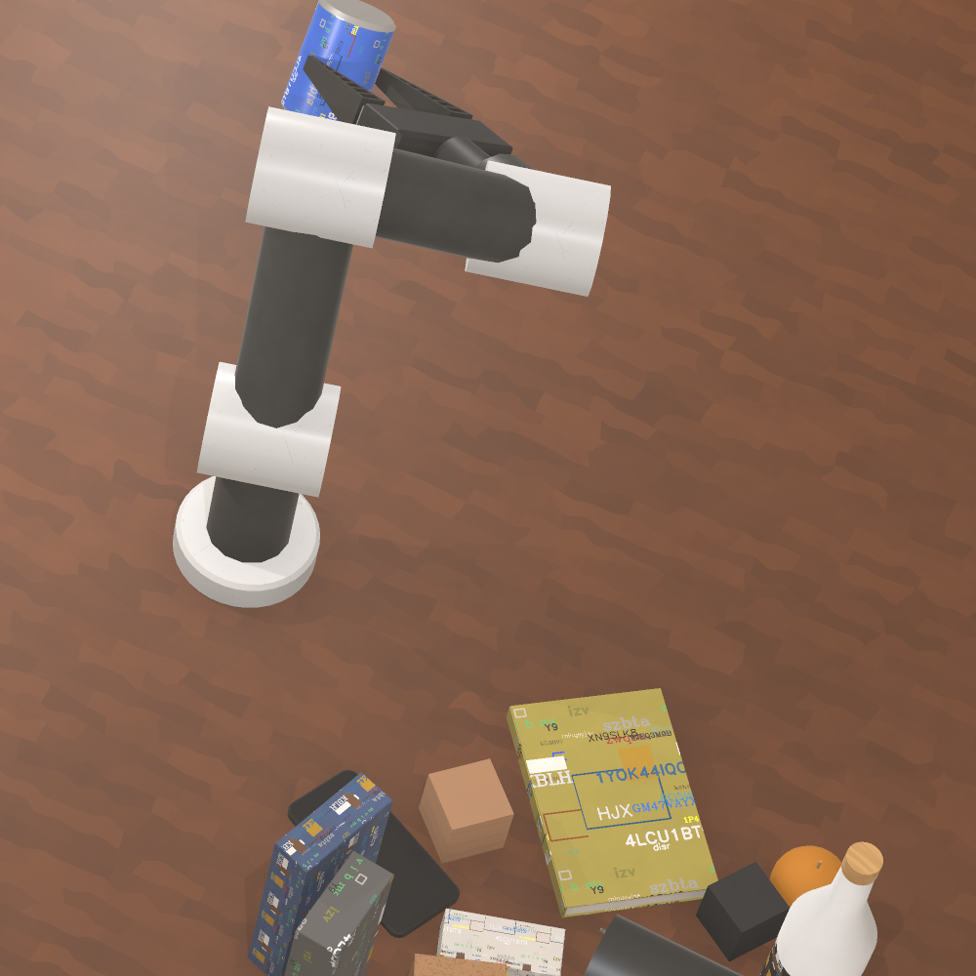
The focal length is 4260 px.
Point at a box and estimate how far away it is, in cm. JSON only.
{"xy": [502, 943], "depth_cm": 358.8}
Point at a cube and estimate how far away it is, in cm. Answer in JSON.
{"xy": [466, 810], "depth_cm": 362.8}
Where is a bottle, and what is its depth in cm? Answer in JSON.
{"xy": [831, 923], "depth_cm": 342.5}
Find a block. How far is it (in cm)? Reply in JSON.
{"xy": [742, 911], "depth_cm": 362.2}
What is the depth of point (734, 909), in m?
3.62
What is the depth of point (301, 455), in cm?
362.1
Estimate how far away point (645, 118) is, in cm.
418.4
